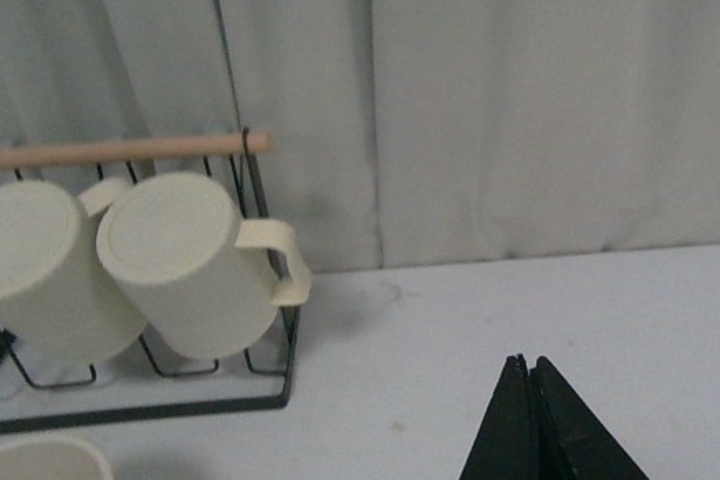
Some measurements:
1. the cup at (179, 250) how wide
(Unit: millimetres) Roughly is fine. Digits only.
76
2. Can u tell how long the cup at (179, 250) is
(Unit: millimetres) Roughly is fine. Digits only.
116
